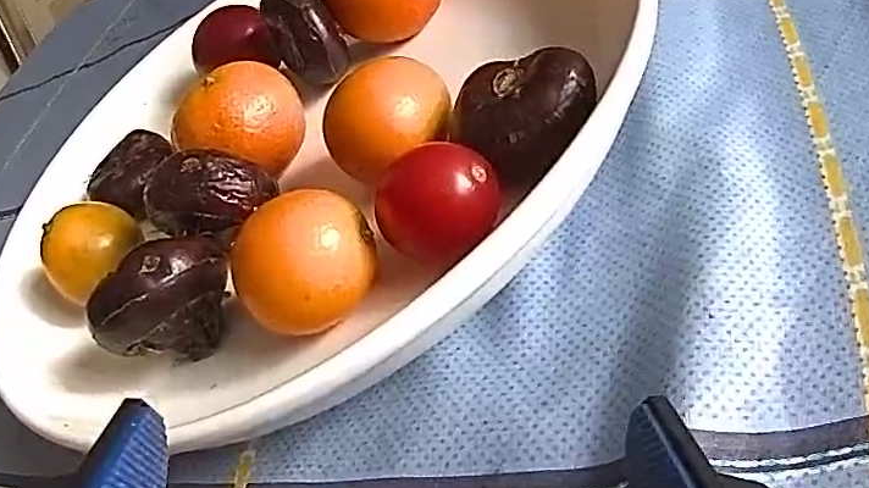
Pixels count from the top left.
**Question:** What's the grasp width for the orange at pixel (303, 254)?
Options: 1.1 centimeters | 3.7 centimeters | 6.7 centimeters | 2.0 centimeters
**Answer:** 3.7 centimeters

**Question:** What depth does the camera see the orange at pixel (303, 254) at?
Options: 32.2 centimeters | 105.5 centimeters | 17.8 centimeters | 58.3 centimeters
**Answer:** 17.8 centimeters

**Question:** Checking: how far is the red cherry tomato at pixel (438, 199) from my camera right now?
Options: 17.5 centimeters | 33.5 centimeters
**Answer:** 17.5 centimeters

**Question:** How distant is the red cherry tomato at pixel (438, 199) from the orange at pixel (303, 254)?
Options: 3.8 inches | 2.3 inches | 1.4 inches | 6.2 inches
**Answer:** 1.4 inches

